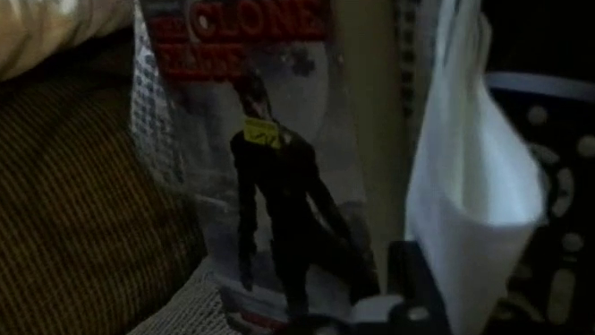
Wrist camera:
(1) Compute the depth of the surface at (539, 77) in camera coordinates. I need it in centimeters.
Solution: 18.9 cm
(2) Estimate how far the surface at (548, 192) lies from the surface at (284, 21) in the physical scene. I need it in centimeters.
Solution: 9.9 cm
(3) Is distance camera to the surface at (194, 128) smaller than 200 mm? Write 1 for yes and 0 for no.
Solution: 0
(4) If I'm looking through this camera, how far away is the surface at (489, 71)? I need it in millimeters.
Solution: 198 mm
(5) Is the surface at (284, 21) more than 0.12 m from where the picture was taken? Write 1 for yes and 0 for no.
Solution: 1
